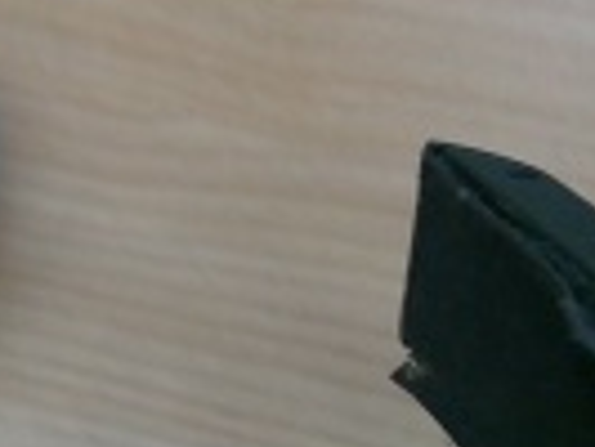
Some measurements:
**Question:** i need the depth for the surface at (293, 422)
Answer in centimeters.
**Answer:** approximately 18.0 cm

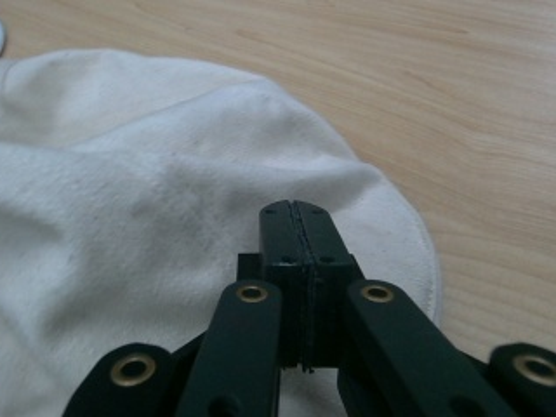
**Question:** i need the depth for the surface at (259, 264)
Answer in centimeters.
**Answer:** approximately 9.4 cm

